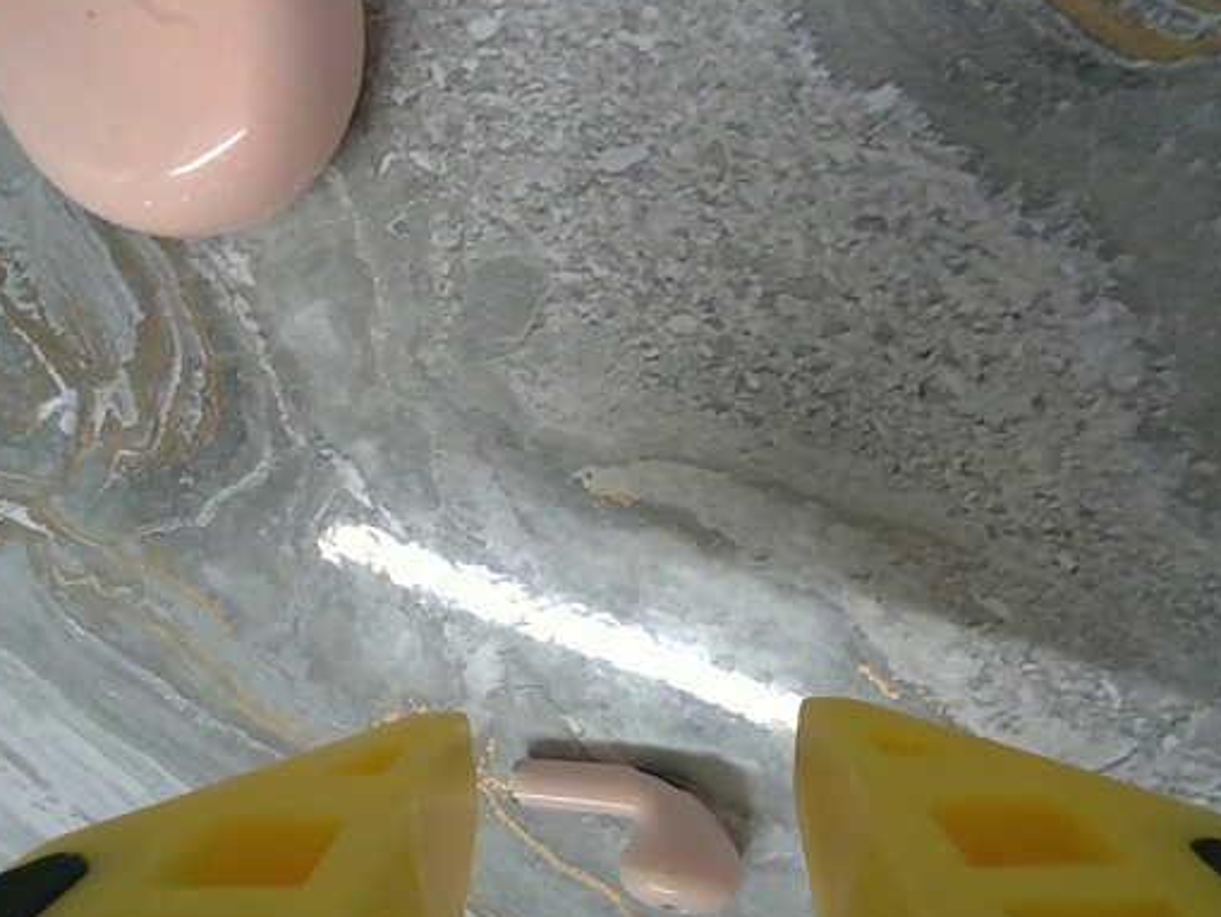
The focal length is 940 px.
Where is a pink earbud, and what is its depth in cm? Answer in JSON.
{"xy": [681, 865], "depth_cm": 11.5}
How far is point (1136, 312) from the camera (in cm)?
9.5
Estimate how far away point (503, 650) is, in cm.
12.9
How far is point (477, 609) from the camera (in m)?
0.13
